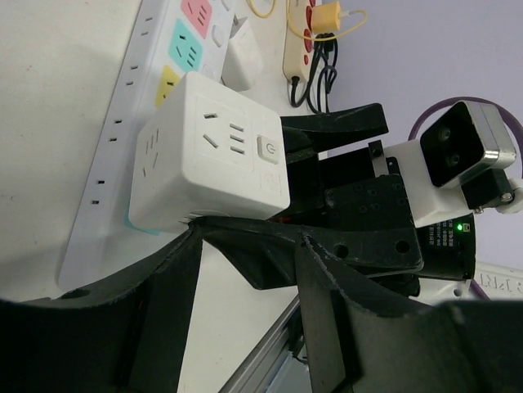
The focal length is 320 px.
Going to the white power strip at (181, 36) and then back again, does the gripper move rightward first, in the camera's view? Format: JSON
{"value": "no"}

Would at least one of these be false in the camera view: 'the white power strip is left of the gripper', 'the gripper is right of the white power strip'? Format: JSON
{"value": "no"}

